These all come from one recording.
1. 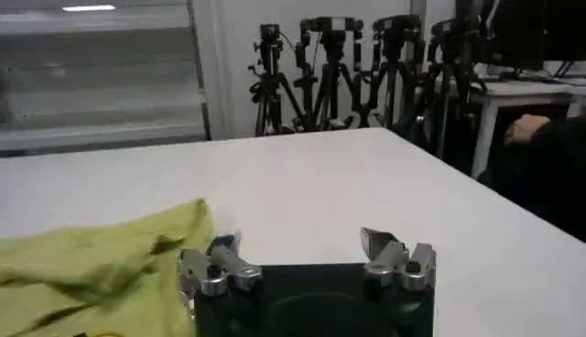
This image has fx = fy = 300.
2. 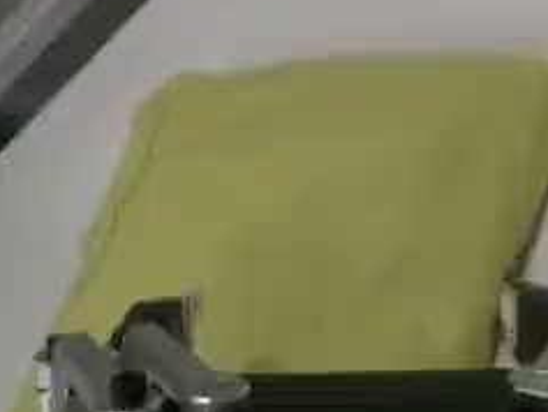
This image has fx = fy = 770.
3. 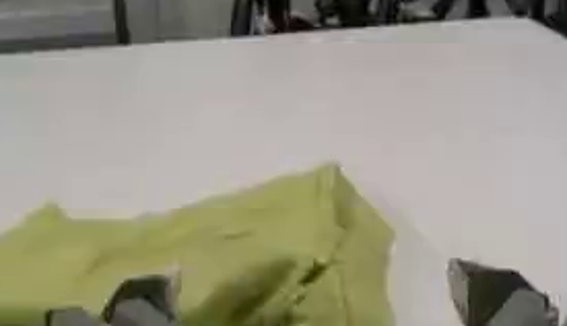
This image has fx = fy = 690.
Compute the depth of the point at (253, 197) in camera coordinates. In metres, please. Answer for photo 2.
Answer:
Approximately 0.35 m.
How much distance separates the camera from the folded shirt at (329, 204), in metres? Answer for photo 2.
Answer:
Maybe 0.30 m.
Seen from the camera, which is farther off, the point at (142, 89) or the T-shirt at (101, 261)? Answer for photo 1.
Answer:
My answer is the point at (142, 89).
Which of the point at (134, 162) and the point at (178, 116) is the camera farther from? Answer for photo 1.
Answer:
Looks like the point at (178, 116).
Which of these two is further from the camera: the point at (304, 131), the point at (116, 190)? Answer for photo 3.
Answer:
The point at (304, 131).
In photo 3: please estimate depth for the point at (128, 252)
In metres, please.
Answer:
I'd say 0.33 m.
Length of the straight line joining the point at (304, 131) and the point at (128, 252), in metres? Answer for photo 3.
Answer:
My estimate is 0.17 m.
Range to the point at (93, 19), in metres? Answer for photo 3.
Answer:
1.07 m or so.
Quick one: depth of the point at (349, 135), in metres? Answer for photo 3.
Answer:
Depth: 0.45 m.
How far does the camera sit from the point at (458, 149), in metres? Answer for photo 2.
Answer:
I'd say 0.26 m.
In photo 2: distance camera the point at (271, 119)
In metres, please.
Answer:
The depth is 0.36 m.
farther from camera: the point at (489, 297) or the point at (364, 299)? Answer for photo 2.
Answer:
I'd go with the point at (364, 299).
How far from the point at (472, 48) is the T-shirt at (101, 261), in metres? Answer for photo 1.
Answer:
Approximately 1.42 m.
